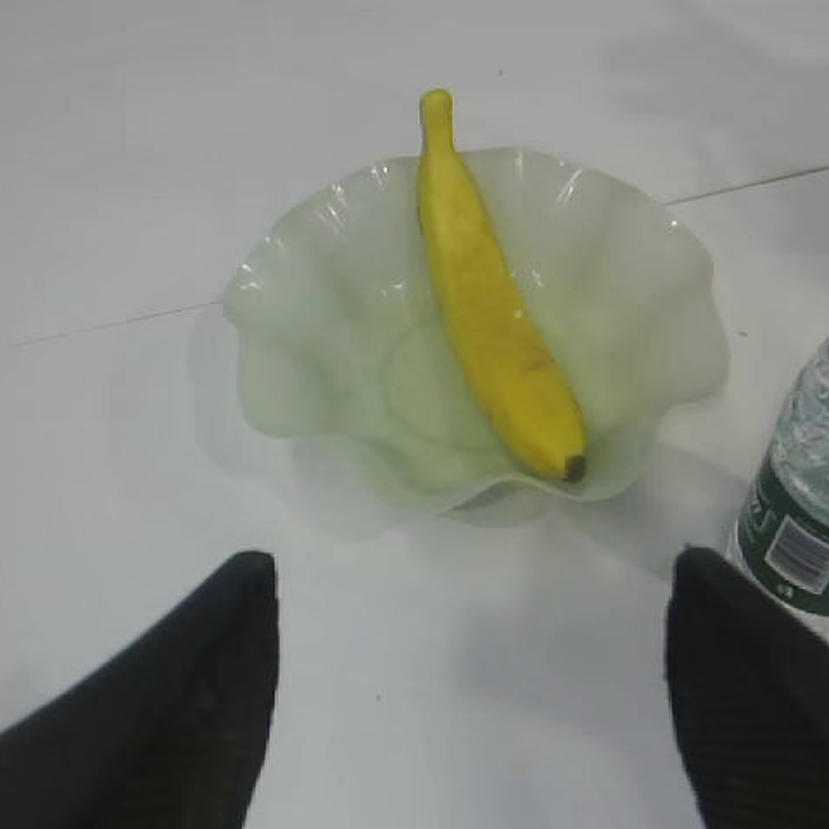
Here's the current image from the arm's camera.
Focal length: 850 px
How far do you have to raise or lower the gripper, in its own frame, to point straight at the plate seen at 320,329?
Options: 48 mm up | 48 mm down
48 mm down
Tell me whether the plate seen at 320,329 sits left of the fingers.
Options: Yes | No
Yes
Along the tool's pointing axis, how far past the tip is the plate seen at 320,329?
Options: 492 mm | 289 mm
289 mm
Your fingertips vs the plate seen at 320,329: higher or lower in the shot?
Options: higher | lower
lower
